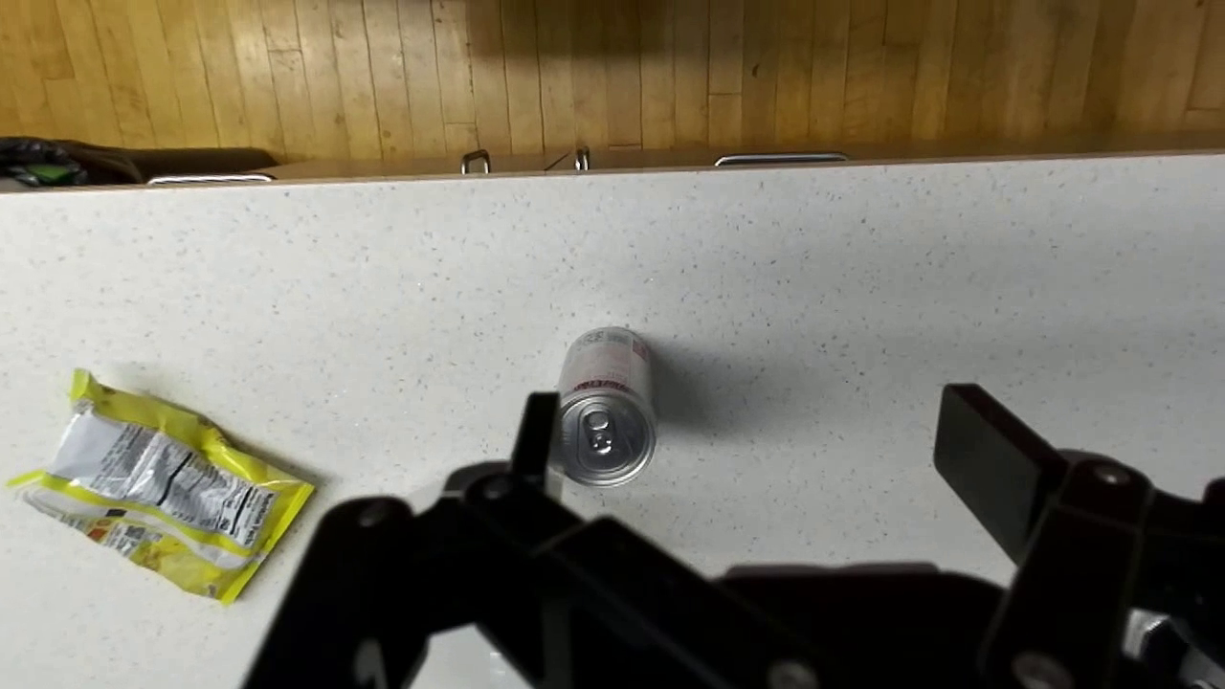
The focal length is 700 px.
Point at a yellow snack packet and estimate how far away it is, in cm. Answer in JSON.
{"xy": [167, 496], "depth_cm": 43.3}
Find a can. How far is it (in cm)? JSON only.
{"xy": [606, 369], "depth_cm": 36.9}
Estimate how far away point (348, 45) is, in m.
1.269
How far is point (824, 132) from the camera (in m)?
1.280
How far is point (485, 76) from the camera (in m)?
1.281
